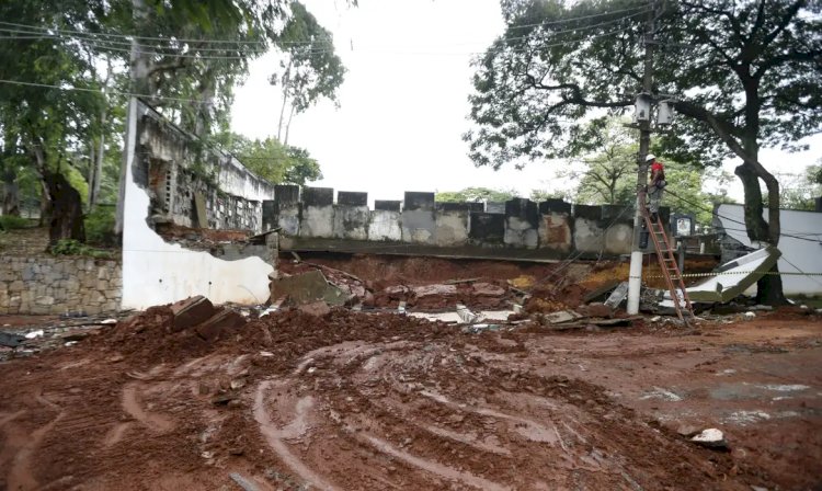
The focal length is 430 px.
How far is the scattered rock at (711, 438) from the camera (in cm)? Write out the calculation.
Edges: (690, 439), (727, 442)
Physical size ≈ 28.9 cm
Size in pixels = √((727 - 690)² + (442 - 439)²) = 37 px
Depth = focal length × physical size / size in pixels = 430 × 28.9 / 37 = 335.9 cm
